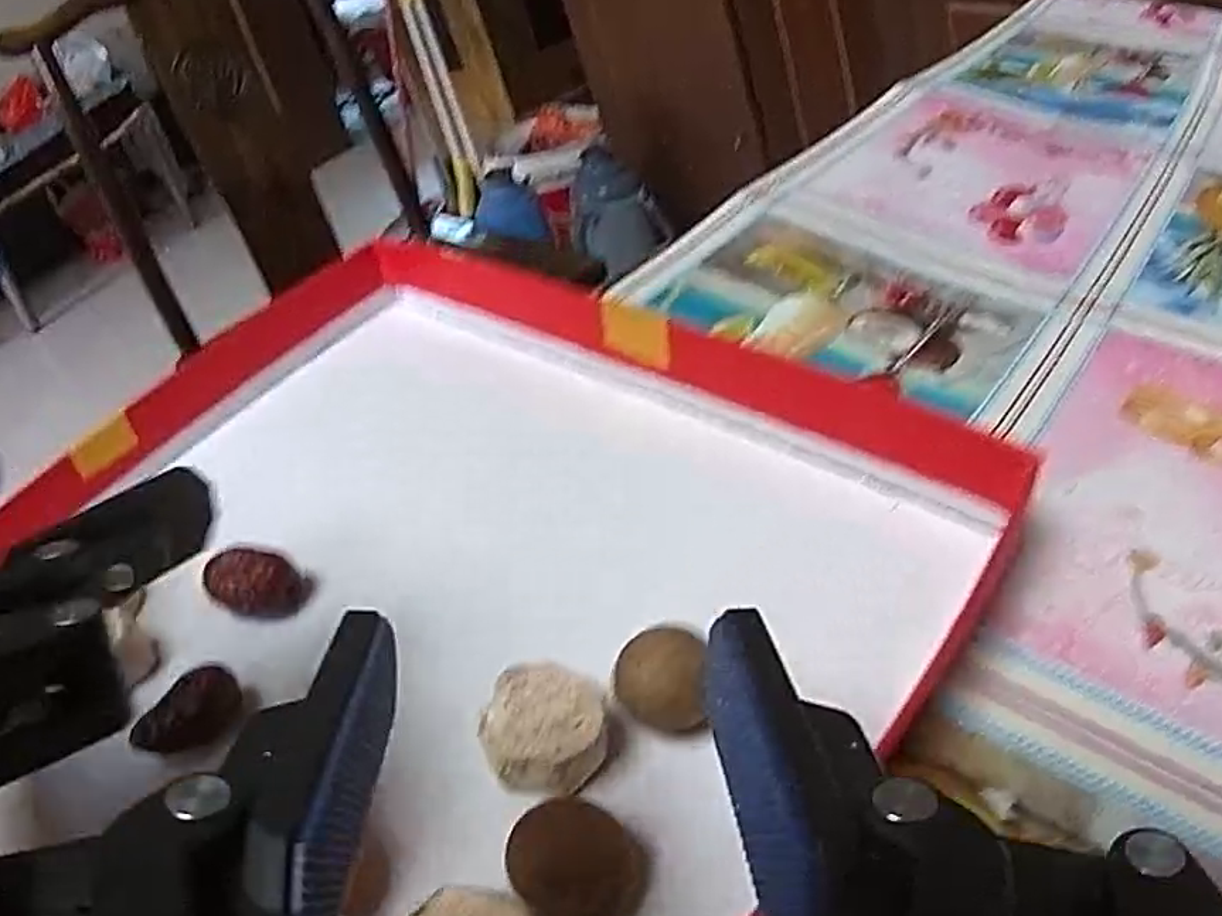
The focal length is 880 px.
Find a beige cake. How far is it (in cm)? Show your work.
Position in the image: (545, 731)
Edges: (479, 729), (618, 729)
Apparent size = 618 - 479 = 139 px
Actual size: about 2.7 cm
Distance = focal length * actual size / apparent size = 880 * 2.7 / 139 = 17.1 cm
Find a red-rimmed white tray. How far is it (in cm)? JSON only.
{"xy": [698, 348], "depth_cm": 23.3}
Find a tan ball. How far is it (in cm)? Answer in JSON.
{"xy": [663, 681], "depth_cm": 16.1}
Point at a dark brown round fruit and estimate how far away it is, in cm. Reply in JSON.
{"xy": [578, 868], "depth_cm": 13.8}
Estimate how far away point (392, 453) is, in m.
0.265
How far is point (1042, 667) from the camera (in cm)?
15.8
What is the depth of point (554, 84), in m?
2.012
